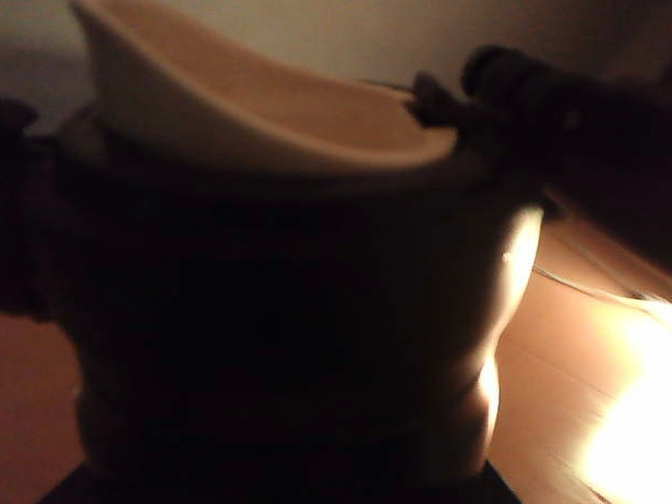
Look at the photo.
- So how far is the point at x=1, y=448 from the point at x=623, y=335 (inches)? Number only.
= 46.5
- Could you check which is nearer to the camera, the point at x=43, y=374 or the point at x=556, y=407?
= point at x=43, y=374
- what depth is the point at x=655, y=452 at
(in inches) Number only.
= 29.6
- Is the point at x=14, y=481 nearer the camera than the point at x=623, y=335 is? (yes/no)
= yes
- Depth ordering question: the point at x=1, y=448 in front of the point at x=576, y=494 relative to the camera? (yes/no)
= yes
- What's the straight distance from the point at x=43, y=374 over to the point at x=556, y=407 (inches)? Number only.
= 26.5
